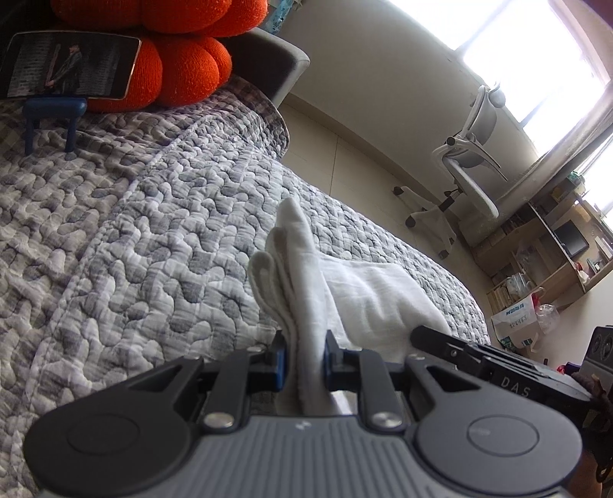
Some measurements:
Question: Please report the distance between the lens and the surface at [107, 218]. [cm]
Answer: 19.5 cm

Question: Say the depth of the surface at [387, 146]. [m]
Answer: 1.981 m

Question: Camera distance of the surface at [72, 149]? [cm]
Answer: 21.5 cm

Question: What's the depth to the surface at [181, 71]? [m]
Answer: 0.295 m

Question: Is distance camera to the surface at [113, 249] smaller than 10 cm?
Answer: Nope

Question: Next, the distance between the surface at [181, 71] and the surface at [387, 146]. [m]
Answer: 1.989 m

